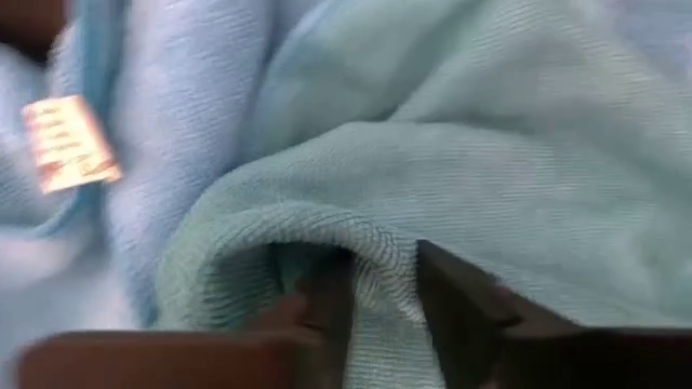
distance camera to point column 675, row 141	113 millimeters.
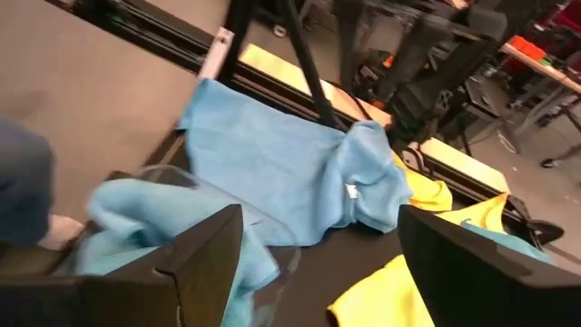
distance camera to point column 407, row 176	536 millimeters.
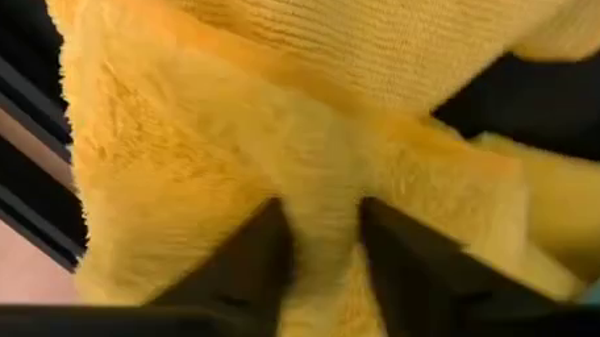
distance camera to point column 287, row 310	108 millimeters.
